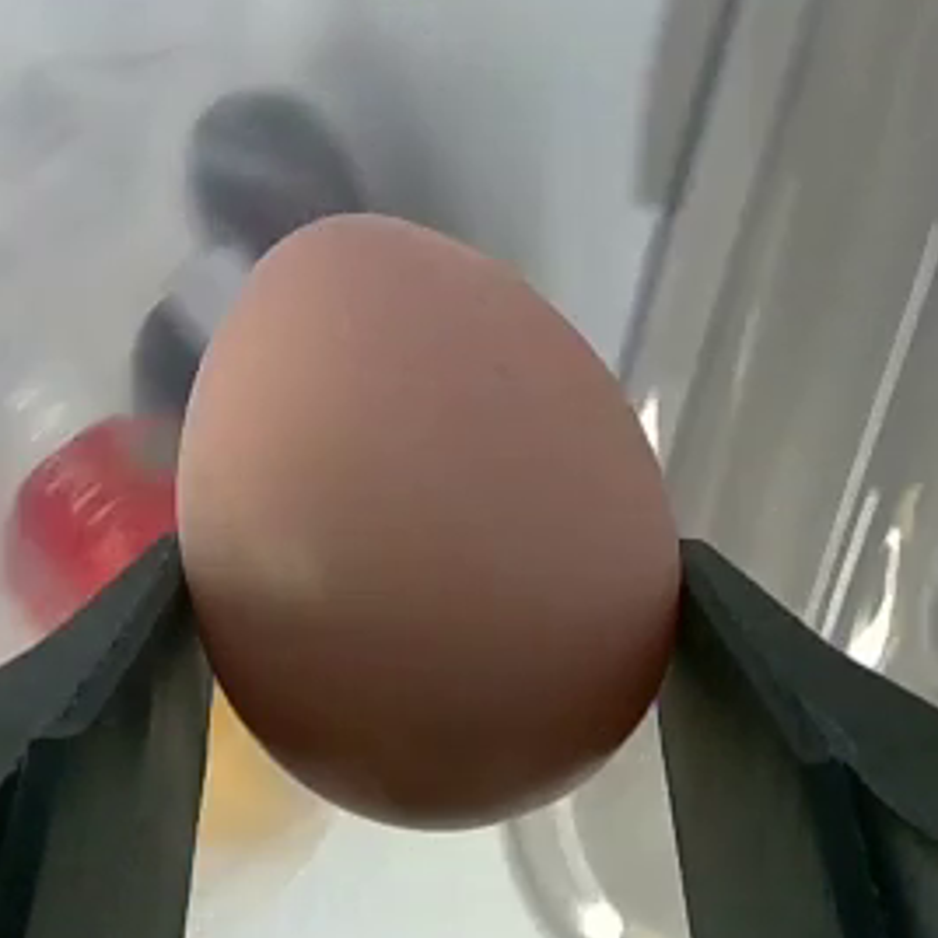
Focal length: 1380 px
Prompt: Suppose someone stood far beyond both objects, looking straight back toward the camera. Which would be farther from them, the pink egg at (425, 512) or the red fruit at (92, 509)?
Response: the pink egg

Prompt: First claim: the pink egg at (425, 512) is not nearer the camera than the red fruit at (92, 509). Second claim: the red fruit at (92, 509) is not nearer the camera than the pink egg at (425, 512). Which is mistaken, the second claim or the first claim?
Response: the first claim

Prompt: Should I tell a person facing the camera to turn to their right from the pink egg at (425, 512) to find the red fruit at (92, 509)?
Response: yes

